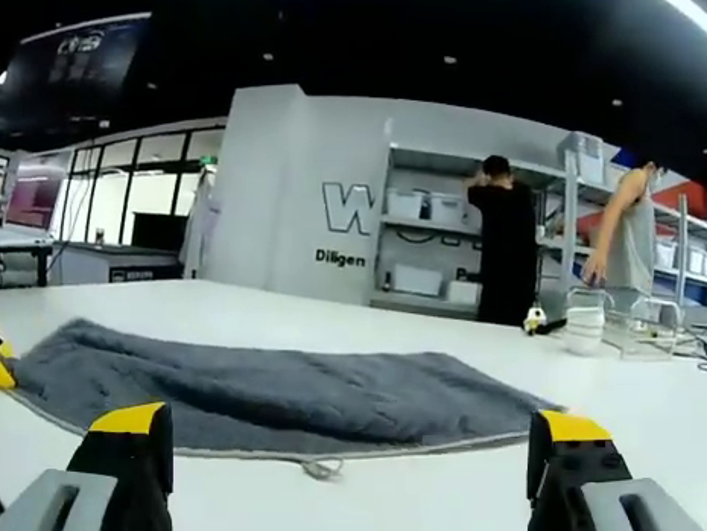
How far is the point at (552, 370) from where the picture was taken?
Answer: 2 feet
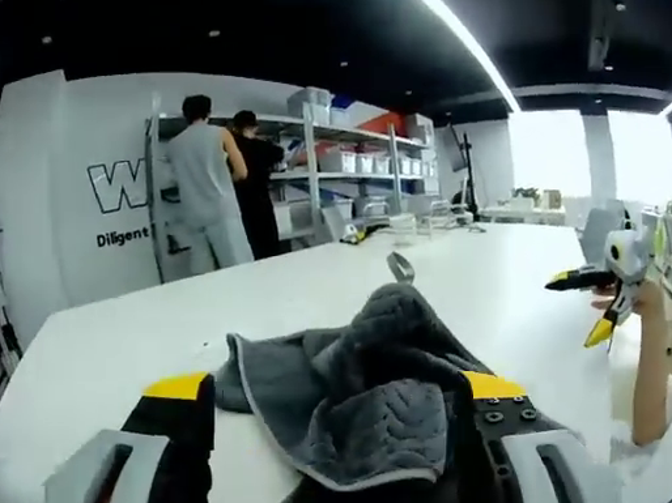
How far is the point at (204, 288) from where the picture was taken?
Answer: 3 feet
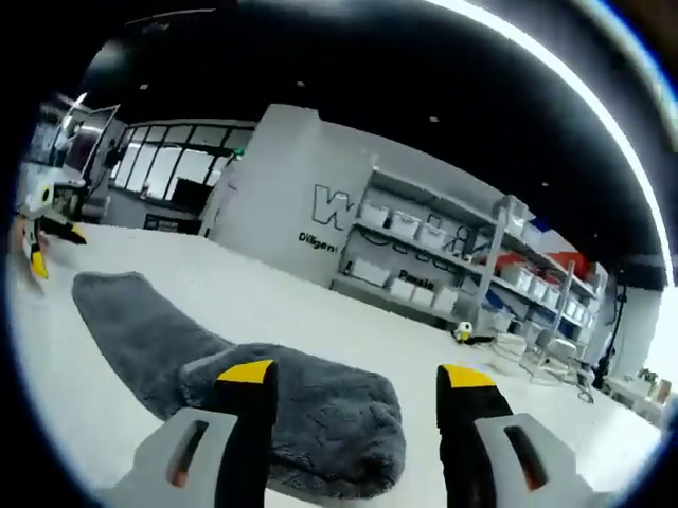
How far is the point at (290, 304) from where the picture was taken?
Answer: 2 feet
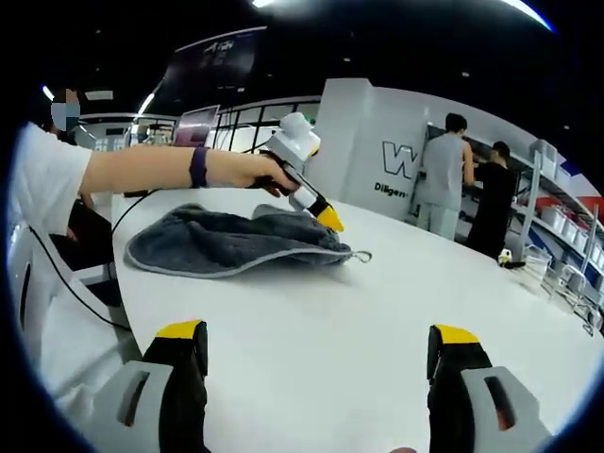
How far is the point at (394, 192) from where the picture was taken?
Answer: 8 feet
